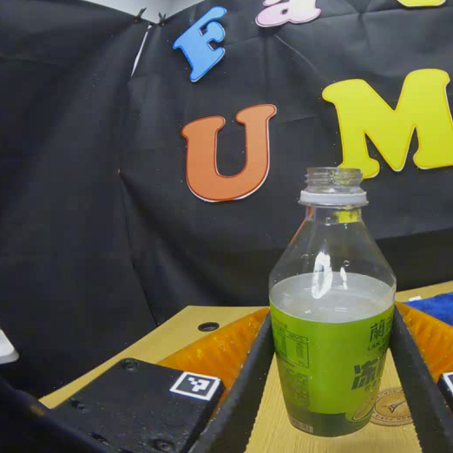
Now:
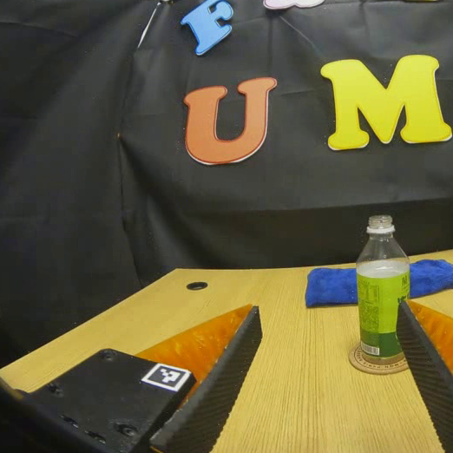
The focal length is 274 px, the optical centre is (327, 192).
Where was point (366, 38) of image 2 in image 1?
[368, 53]
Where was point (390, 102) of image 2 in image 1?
[400, 125]
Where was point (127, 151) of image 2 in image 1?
[128, 187]
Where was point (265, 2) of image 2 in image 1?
[258, 19]
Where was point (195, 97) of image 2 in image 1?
[193, 129]
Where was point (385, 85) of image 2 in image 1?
[393, 105]
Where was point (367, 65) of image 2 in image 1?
[372, 84]
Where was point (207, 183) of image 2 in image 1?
[212, 221]
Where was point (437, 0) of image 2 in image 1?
[440, 5]
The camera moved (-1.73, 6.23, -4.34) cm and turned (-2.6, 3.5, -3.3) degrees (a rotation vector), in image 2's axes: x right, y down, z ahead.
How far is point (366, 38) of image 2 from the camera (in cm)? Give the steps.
Same point in image 1: (368, 53)
Lens distortion: too large to triangulate
Estimated depth ≈ 66.5 cm
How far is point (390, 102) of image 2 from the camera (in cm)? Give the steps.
Same point in image 1: (400, 125)
Lens distortion: too large to triangulate
Estimated depth ≈ 66.6 cm
